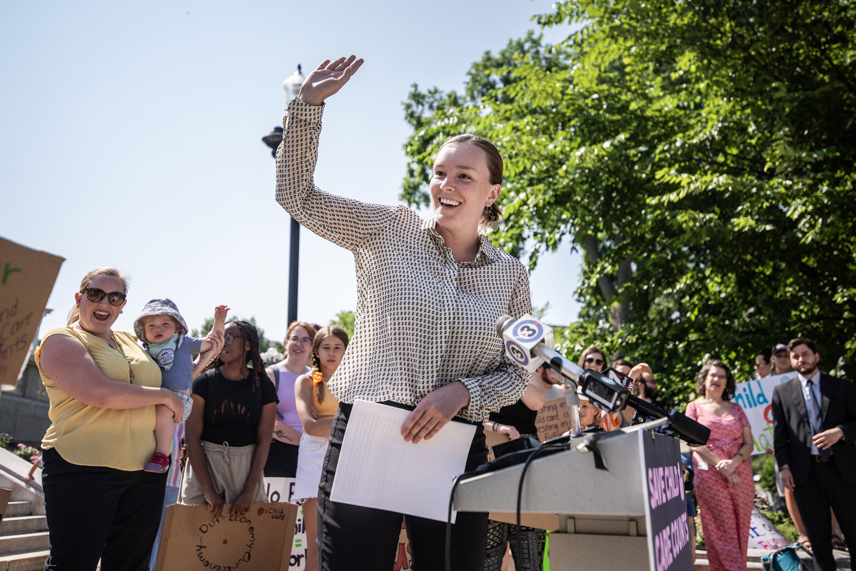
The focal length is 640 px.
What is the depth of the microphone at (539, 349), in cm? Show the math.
Opposite edges: (496, 322), (581, 376)
True size across the line of sight ≈ 26.5 cm
Size in pixels = √((581 - 496)² + (376 - 322)²) = 101 px
Distance from the camera = focal length · true size / size in pixels = 640 · 26.5 / 101 = 167.9 cm
